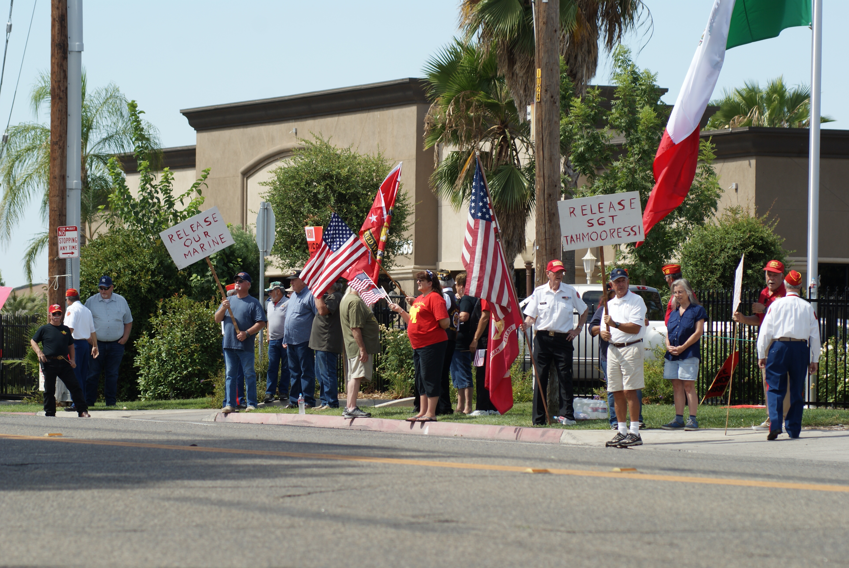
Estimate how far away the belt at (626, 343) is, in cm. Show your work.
Endpoints: (610, 344), (643, 340)
True span ≈ 33.1 cm
Span in pixels = √((643 − 610)² + (344 − 340)²) = 33 px
Focal length ≈ 4250 px
Distance = focal length × true span / span in pixels = 4250 × 33.1 / 33 = 4262.9 cm
